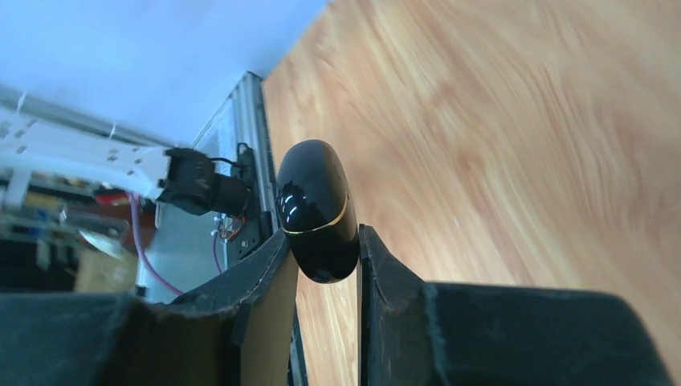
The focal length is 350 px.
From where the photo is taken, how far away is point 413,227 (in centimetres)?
34.7

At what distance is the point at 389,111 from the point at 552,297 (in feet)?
1.304

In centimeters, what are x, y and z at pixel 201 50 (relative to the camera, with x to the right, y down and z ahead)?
(-27.1, -28.2, 68.7)

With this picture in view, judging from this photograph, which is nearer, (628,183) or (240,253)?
(628,183)

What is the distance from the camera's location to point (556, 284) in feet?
0.811

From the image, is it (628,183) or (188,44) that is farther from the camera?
(188,44)

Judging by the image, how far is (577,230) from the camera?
0.809ft

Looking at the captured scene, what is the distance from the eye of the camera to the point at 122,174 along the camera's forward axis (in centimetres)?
44.4

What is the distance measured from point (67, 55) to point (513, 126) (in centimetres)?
76.8

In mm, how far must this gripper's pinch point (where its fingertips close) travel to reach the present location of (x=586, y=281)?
203

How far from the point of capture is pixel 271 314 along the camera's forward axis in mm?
85

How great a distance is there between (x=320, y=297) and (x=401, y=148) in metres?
0.201

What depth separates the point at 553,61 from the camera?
0.952 ft

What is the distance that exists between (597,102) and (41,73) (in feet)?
2.880

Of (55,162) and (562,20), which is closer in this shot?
(562,20)

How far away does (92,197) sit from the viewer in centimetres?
94.9

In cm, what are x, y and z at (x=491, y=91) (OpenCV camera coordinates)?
(14.6, -9.4, 32.4)

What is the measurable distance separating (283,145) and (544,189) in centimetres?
39.8

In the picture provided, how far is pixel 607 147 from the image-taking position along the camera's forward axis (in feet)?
0.810

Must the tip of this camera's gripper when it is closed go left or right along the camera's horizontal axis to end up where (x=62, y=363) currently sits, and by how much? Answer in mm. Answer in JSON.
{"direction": "left", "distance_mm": 18}

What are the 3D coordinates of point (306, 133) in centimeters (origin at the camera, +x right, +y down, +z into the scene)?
(-4.7, -8.7, 52.7)

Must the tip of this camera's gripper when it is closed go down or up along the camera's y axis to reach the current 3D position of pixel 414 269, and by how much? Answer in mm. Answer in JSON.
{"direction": "down", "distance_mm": 58}

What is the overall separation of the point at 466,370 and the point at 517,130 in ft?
1.023

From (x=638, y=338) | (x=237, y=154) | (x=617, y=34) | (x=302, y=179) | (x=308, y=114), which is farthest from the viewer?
(x=237, y=154)

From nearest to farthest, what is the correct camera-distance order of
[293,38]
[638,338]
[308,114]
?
[638,338] → [308,114] → [293,38]

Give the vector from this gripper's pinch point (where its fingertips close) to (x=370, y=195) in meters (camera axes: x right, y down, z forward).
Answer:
(0.045, -0.012, 0.251)

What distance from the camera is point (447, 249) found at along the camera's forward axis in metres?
0.315
